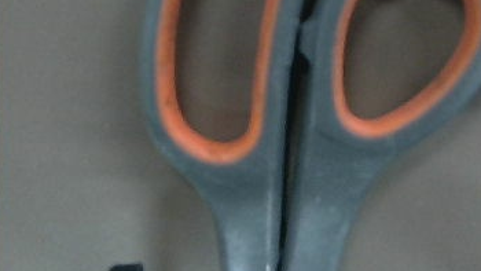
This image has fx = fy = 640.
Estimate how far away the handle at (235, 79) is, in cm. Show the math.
Real size ~ 3.4 cm
Endpoints: (141, 67), (288, 87)
Apparent size = sqrt((288 - 141)**2 + (87 - 67)**2) = 148 px
Depth = focal length * real size / apparent size = 640 * 3.4 / 148 = 14.7 cm
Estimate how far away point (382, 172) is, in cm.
15.3
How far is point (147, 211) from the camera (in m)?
0.153
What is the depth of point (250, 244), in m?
0.145
